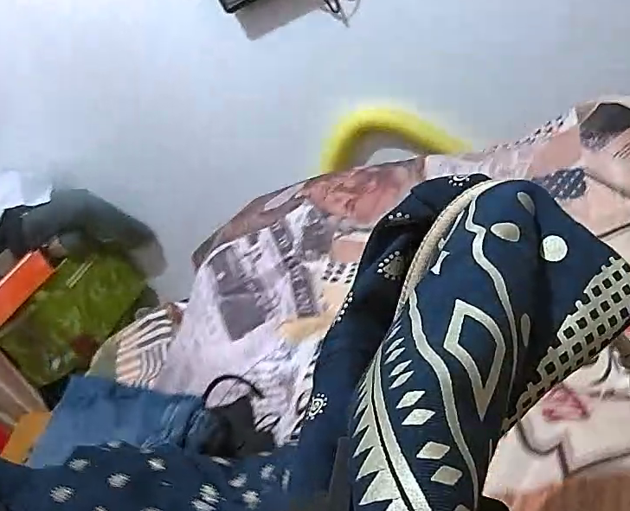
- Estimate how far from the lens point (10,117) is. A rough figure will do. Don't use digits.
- one hundred sixty-two centimetres
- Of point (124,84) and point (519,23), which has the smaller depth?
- point (519,23)
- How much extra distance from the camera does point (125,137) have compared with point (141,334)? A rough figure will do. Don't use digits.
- forty-five centimetres
